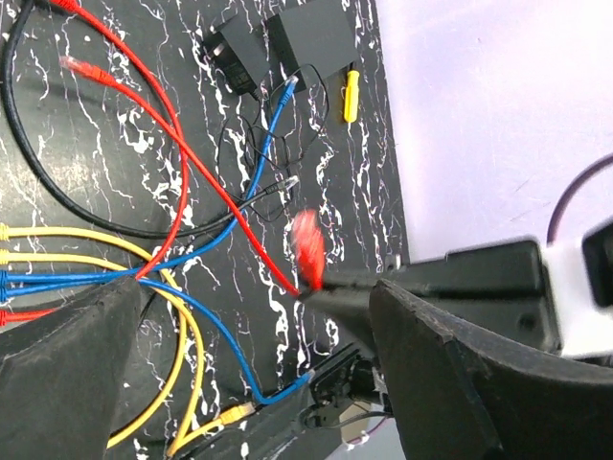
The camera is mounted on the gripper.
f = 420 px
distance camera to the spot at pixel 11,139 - 11.7 in.
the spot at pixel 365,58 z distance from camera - 28.8 in.
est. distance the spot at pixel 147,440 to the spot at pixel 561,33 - 30.2 in.
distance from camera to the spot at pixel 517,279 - 8.8 in.
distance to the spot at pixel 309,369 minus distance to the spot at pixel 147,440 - 7.7 in.
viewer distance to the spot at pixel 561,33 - 25.6 in.
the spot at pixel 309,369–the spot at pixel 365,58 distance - 20.5 in.
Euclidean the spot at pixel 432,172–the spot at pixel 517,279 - 23.8 in.
